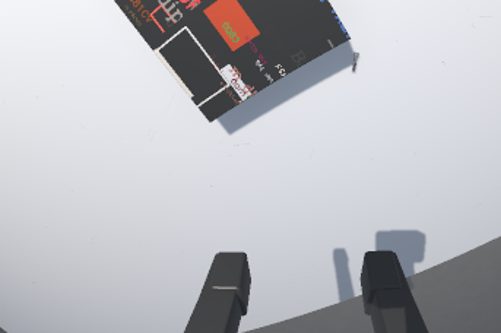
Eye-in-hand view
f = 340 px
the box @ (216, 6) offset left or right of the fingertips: 65 mm left
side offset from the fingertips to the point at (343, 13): 33 mm right
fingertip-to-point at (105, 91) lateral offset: 199 mm left
